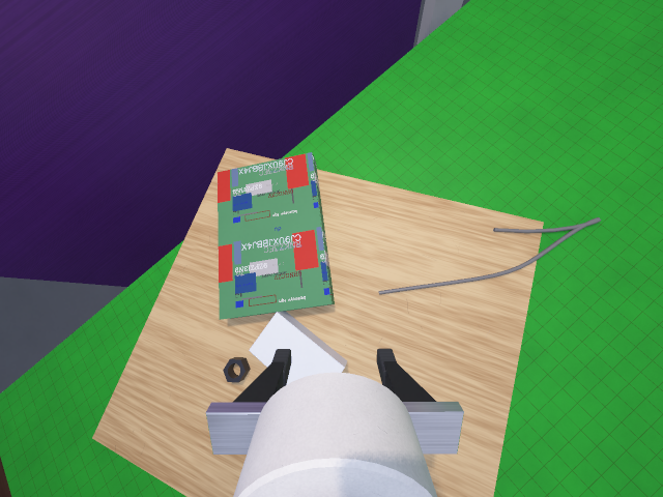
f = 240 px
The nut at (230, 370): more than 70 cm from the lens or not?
No.
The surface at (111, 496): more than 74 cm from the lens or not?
No.
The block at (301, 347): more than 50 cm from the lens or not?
No.
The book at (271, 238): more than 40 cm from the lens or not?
No.
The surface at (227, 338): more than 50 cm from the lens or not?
No.
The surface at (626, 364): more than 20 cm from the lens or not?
Yes.
